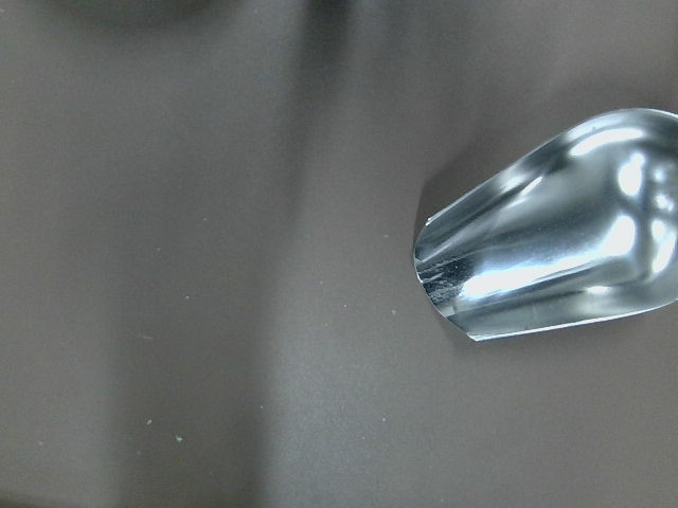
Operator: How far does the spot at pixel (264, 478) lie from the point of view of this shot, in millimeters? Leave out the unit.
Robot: 286
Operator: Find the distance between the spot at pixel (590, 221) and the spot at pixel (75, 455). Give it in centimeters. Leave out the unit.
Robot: 31.1
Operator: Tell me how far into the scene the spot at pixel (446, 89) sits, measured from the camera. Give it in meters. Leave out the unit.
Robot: 0.259
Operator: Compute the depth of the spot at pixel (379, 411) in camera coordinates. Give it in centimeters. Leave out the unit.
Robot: 28.1
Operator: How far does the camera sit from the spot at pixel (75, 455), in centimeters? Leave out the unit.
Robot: 28.3
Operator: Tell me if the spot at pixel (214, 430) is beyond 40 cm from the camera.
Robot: no
